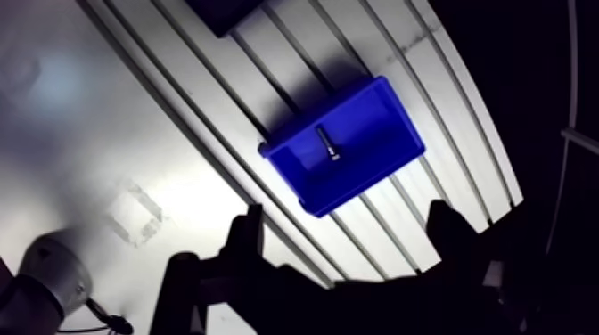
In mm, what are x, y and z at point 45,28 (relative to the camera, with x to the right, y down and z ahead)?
(-340, -200, 362)

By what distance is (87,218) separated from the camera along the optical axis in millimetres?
473

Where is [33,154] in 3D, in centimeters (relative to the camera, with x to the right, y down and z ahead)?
(-39.9, -2.6, 43.0)

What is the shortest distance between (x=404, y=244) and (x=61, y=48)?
58.5cm

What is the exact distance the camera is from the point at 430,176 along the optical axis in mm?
467

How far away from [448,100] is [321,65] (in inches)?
7.08

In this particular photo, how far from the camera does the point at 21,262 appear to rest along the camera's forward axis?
470 mm

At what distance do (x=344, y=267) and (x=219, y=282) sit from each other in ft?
1.41

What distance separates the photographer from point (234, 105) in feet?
1.39

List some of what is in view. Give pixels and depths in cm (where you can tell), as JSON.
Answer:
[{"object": "bin", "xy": [379, 134], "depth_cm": 43.3}, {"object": "tray", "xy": [224, 9]}, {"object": "small silver bolt", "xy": [327, 142], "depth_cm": 43.3}]

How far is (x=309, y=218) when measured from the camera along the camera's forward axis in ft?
1.59

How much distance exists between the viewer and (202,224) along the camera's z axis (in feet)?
1.56

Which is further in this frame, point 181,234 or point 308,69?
point 181,234

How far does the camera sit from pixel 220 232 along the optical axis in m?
0.48

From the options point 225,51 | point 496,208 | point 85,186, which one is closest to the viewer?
point 225,51

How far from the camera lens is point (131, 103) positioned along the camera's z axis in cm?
40.8

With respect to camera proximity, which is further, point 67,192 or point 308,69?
point 67,192

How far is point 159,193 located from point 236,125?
0.15 meters
